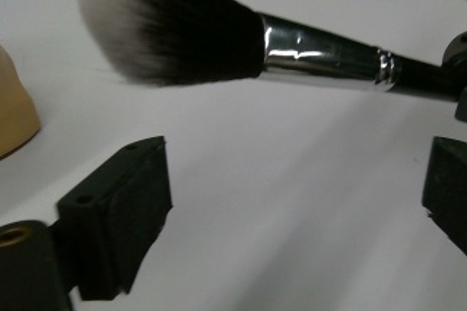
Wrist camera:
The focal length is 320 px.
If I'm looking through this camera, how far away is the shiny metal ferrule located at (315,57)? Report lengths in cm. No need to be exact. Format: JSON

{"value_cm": 8}

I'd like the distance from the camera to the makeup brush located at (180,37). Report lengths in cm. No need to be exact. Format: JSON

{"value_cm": 6}

